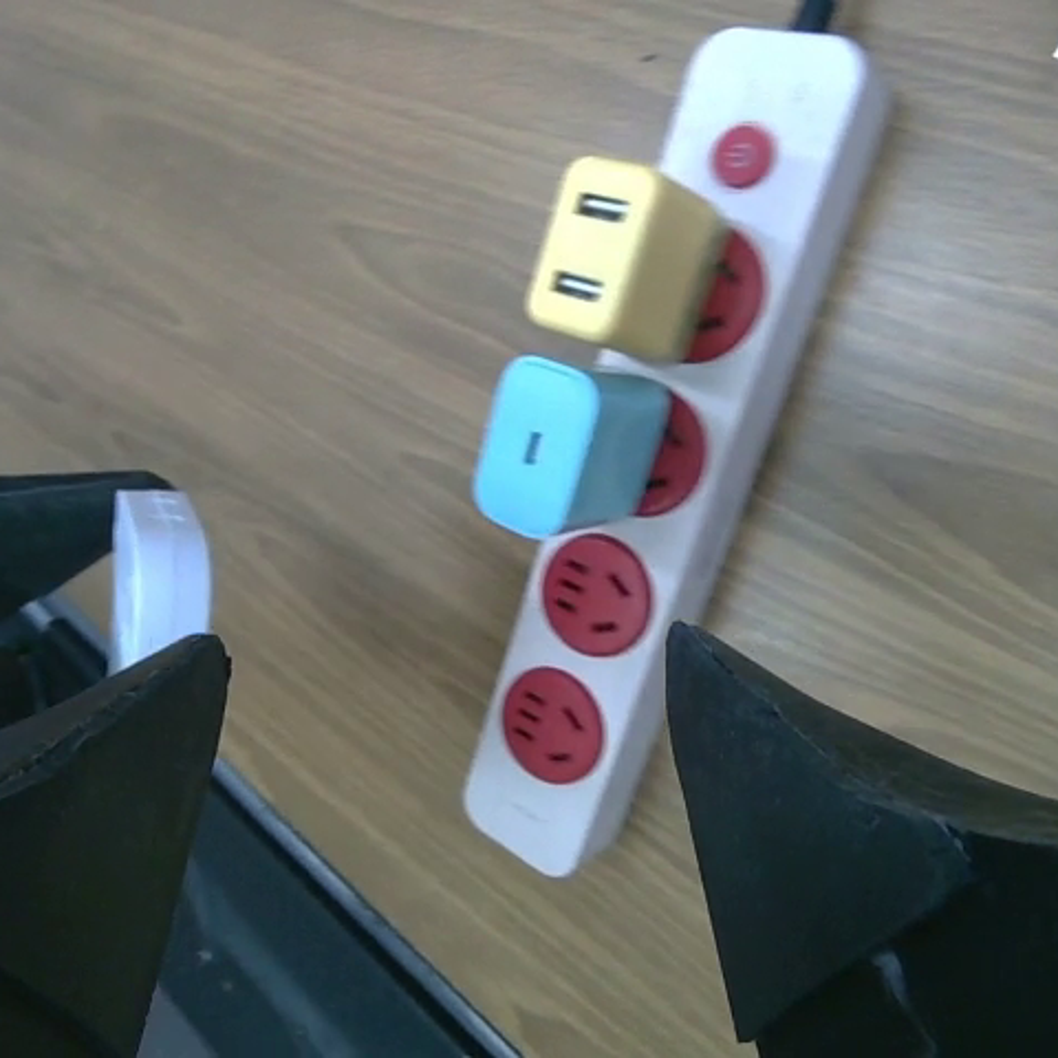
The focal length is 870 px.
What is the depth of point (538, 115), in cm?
28.9
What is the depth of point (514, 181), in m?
0.296
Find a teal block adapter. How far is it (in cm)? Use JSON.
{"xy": [563, 448], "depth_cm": 20.7}
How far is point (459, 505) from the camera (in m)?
0.321
